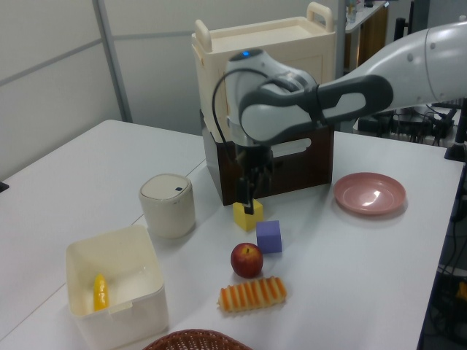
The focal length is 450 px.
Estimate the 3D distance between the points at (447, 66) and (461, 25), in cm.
6.0
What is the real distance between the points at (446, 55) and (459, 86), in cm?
4.7
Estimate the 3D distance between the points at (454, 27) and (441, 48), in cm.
3.6
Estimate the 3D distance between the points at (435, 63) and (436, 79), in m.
0.023
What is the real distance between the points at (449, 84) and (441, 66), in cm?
2.8
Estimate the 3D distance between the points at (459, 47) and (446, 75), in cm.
3.9
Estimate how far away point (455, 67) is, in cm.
60.2
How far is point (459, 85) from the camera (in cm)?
61.5
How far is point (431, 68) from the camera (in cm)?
61.8
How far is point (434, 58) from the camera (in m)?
0.614
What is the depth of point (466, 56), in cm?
59.2
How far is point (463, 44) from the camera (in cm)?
59.4
